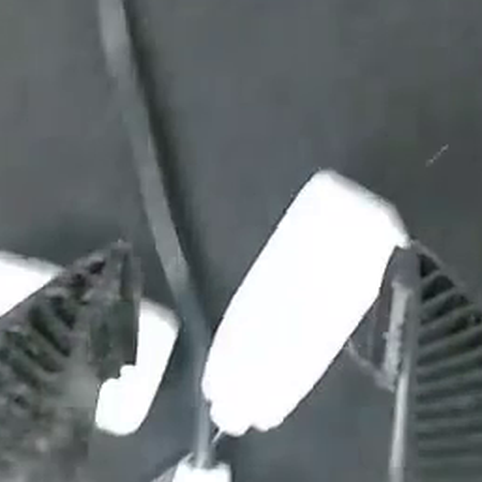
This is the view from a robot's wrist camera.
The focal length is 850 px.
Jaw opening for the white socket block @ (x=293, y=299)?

0.024 m.

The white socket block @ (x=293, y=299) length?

0.061 m.

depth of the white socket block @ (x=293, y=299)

0.172 m.

